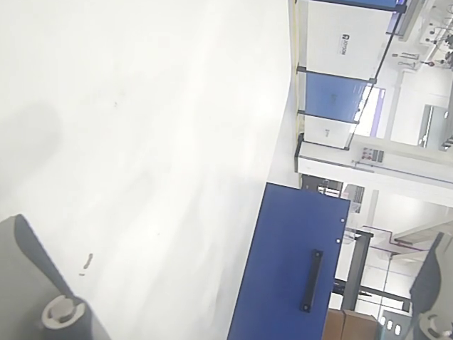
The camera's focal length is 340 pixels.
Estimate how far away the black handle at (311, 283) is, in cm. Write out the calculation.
True size ≈ 14.0 cm
Edge pixels: (305, 312), (318, 250)
Size in the image = sqrt((318 - 305)^2 + (312 - 250)^2) = 63 px
Depth = focal length * true size / size in the image = 340 * 14.0 / 63 = 75.6 cm
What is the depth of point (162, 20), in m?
0.18
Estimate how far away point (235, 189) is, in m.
0.45
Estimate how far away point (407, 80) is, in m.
6.46
